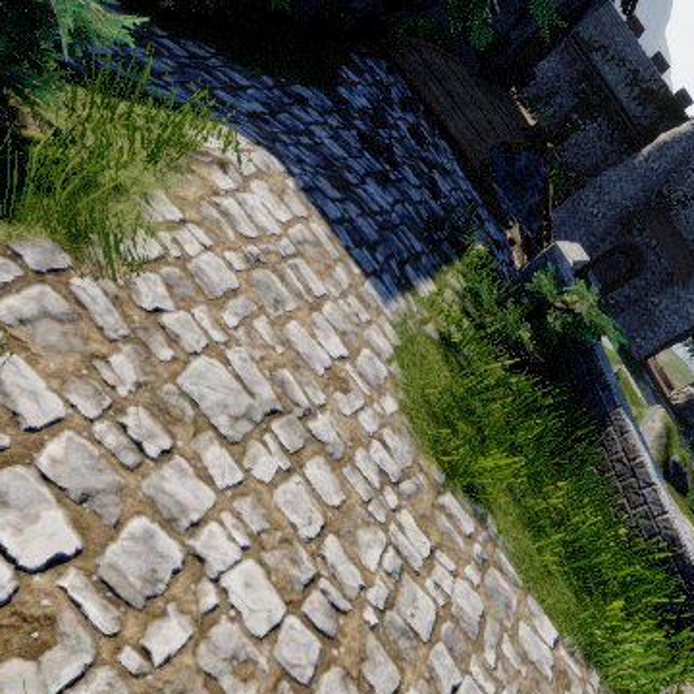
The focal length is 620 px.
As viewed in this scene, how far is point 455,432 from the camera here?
16.5ft

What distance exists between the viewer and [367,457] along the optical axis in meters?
4.15

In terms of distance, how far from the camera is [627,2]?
23.7 m

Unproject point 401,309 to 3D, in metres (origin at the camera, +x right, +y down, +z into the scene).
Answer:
(0.52, -0.32, 6.11)

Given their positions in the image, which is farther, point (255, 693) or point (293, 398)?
point (293, 398)

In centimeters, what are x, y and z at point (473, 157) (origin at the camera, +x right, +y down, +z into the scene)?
(245, -361, 1298)

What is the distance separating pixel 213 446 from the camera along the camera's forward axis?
3.15m

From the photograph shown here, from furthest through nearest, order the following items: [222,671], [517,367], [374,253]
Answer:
[517,367], [374,253], [222,671]

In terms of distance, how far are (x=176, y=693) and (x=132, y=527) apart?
70 cm

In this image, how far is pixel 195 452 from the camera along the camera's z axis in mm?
3041

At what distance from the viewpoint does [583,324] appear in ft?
25.1

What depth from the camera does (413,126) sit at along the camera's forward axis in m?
10.4

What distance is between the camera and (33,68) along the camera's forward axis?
417 centimetres

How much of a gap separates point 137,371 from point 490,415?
12.0ft

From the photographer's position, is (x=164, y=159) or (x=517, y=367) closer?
(x=164, y=159)

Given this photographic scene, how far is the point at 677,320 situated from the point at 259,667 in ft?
155

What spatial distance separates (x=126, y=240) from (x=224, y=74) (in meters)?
4.81

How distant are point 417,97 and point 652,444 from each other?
1335 centimetres

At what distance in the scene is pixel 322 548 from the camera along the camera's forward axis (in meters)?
3.28

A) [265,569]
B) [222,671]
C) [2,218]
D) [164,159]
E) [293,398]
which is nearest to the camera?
[222,671]

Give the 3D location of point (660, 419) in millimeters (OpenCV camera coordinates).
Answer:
(9753, 2371, 19496)

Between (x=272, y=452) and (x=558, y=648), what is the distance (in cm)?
292
